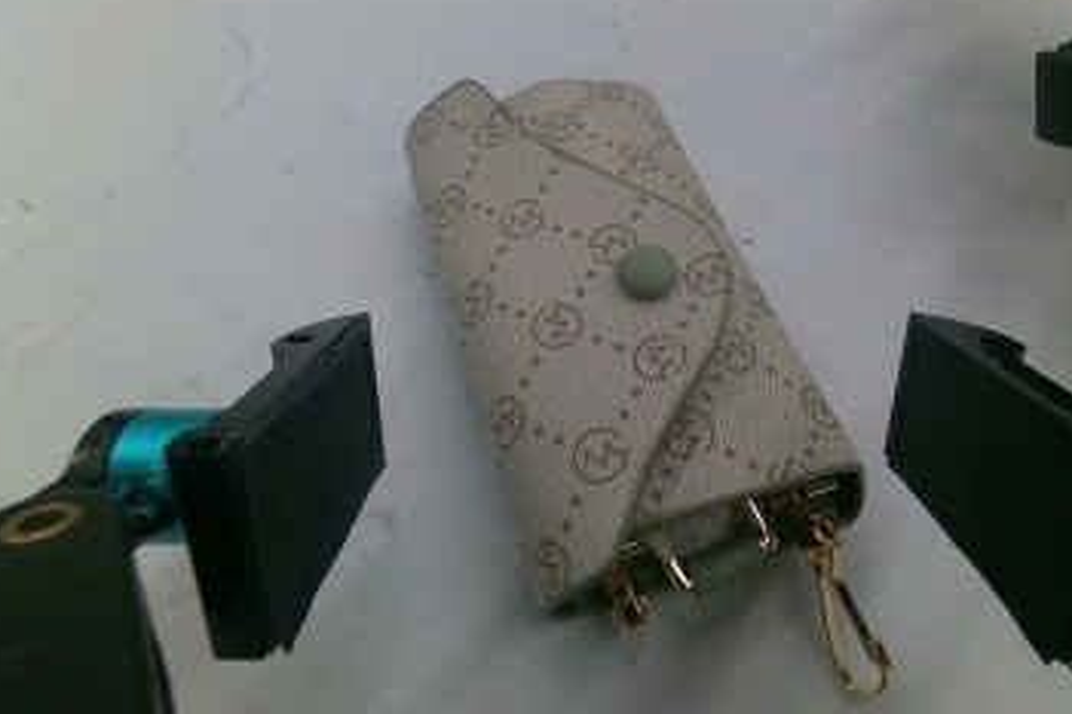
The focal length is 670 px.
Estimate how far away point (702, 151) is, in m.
0.179
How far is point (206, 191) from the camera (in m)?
0.162
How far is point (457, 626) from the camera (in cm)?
11.4
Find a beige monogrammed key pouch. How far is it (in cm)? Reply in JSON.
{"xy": [678, 458], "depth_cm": 10.2}
